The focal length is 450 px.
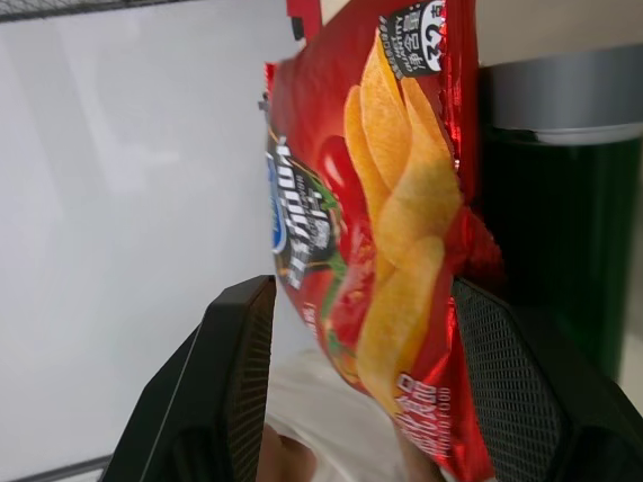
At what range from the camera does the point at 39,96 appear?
2.571ft

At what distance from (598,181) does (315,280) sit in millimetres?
122

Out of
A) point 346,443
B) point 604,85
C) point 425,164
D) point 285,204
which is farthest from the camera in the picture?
point 346,443

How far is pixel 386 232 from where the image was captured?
12.5 cm

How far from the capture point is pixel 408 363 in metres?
0.114

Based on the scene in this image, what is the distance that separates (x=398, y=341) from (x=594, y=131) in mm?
66

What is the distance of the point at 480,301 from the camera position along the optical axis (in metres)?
0.085

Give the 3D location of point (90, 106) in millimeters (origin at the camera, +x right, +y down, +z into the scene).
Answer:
(-416, -243, 805)

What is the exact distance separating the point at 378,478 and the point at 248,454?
0.636 meters

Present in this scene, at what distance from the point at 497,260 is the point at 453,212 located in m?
0.015

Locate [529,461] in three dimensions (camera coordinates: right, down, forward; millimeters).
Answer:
(31, 33, 66)

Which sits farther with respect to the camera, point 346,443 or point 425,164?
point 346,443

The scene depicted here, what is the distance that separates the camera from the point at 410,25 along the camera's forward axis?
0.097 m

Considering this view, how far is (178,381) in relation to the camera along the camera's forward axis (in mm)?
67

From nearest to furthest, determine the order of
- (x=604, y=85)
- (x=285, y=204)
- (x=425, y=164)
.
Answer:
1. (x=604, y=85)
2. (x=425, y=164)
3. (x=285, y=204)

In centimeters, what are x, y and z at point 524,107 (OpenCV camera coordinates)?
(3.7, -2.4, 8.1)

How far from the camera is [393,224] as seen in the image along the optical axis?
0.395 ft

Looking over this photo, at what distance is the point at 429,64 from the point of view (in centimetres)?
9.5

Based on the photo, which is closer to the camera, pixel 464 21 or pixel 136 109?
pixel 464 21

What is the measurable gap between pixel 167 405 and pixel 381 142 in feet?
0.278

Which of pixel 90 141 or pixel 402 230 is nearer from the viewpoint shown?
pixel 402 230

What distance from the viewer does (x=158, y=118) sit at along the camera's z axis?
0.831 meters

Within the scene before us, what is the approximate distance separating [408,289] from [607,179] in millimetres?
49
